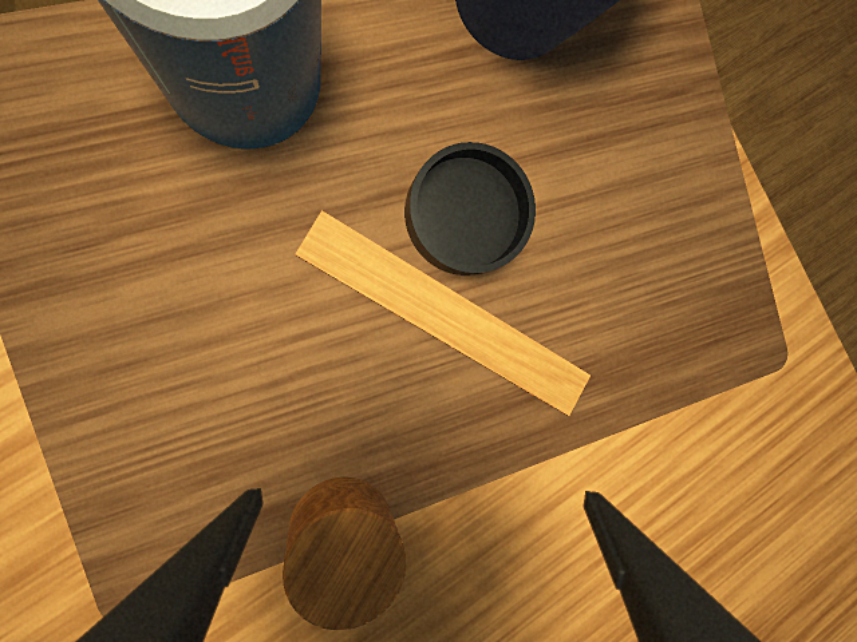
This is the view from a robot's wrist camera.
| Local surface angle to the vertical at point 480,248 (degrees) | 90 |
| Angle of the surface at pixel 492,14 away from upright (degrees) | 8 |
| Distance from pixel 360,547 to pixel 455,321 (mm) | 118 |
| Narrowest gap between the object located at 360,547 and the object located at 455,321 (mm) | 82 |
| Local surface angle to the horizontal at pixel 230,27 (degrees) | 45 |
